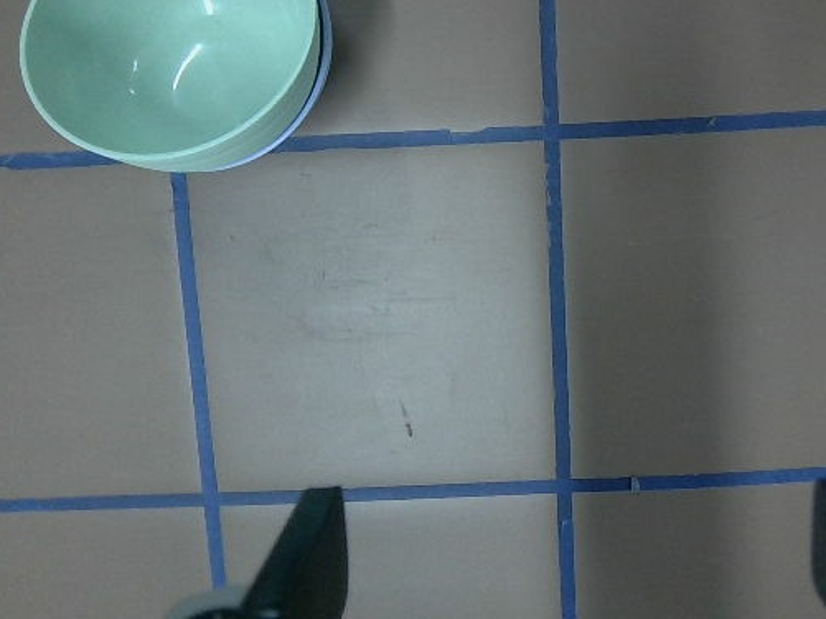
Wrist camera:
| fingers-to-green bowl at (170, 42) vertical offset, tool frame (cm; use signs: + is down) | -13.5 |
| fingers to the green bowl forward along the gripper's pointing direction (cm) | 31.4 |
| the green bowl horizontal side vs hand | left |
